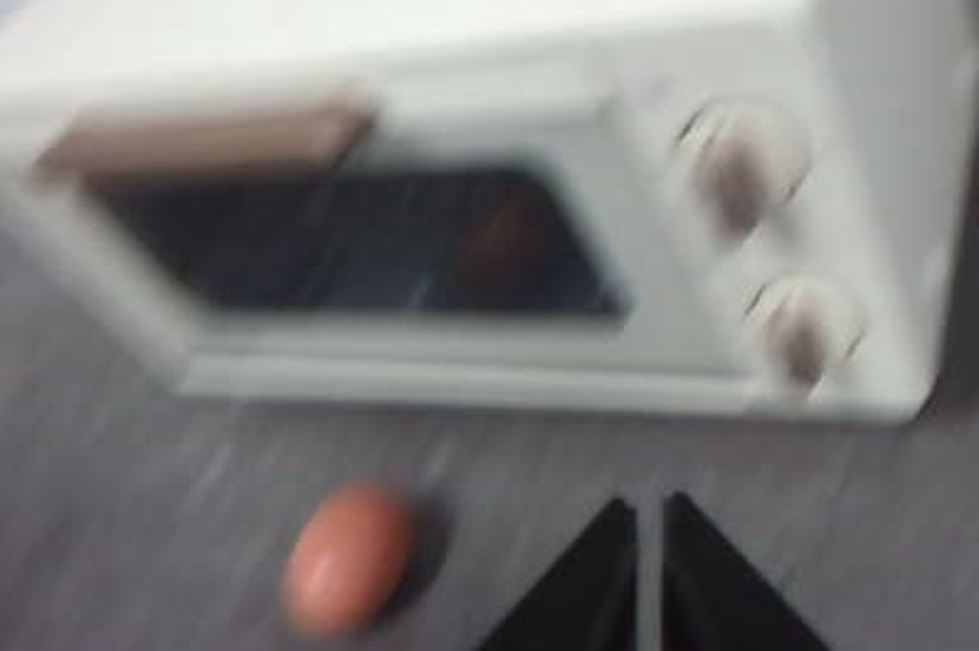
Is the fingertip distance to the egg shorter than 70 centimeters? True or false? true
